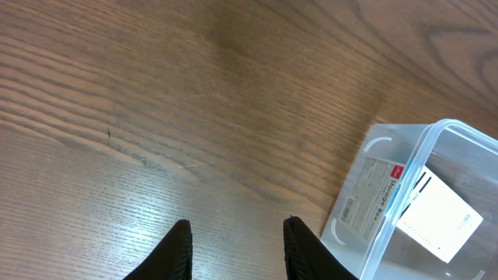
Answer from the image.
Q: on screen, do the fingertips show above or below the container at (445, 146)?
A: below
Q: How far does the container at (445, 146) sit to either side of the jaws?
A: 25.9 cm to the right
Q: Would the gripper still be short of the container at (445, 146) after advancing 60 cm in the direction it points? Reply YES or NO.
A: NO
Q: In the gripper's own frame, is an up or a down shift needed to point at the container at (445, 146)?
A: down
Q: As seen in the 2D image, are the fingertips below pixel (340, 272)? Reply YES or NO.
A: NO
